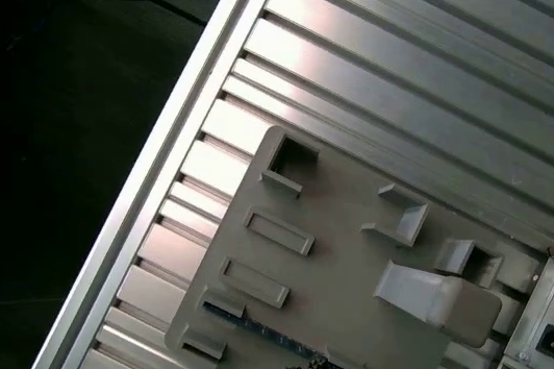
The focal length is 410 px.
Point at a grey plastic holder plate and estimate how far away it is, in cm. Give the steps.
Location: (302, 279)
Opposite edges: (216, 234), (444, 348)
Span in pixels = √((444 - 216)² + (348 - 234)²) = 255 px
Physical span ≈ 21.6 cm
Depth = focal length × physical span / span in pixels = 410 × 21.6 / 255 = 34.7 cm
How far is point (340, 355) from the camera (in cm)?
33.9
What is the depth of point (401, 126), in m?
0.356
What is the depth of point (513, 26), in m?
0.359
